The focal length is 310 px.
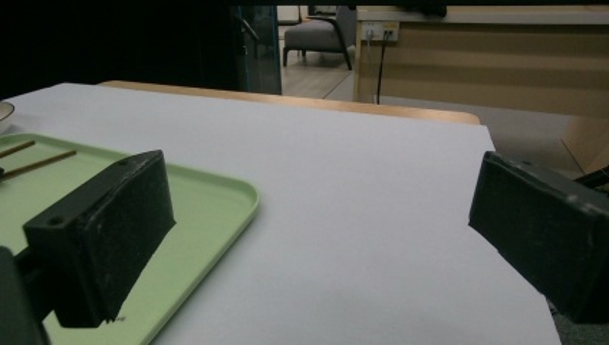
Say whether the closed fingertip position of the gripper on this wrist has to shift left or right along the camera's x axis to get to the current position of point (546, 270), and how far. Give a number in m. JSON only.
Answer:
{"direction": "right", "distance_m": 0.045}

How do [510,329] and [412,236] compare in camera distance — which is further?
[412,236]

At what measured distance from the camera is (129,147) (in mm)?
383

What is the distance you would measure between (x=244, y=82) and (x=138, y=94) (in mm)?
1180

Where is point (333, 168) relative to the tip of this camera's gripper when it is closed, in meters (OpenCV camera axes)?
(0.022, -0.010, 0.213)

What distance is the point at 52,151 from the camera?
1.227 feet

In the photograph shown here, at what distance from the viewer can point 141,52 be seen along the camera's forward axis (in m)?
1.203

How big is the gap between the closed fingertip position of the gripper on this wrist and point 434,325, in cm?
12.0

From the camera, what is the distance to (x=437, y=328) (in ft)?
0.569

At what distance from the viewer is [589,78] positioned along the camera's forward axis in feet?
4.315

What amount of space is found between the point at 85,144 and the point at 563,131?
272.3cm

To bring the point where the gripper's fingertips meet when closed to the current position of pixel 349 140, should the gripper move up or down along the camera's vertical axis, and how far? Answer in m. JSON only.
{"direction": "up", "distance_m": 0.046}

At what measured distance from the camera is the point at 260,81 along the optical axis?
2063mm

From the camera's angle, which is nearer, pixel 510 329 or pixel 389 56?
pixel 510 329

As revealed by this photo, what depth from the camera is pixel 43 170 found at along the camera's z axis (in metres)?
0.338

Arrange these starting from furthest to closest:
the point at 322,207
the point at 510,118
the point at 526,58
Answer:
the point at 510,118 → the point at 526,58 → the point at 322,207

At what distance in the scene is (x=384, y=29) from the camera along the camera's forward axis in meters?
1.428

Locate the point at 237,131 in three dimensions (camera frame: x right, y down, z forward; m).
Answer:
(-0.089, -0.054, 0.418)

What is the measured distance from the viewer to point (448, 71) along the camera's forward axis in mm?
1443

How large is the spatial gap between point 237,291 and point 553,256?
0.577 feet

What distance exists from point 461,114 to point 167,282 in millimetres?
486

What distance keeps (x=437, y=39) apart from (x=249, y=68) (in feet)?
3.466

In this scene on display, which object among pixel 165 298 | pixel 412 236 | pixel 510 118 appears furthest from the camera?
pixel 510 118

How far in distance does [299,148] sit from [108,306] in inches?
12.24

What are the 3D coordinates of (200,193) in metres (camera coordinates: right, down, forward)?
(-0.096, 0.020, 0.288)

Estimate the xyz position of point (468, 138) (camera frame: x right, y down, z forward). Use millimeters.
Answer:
(197, -40, 371)
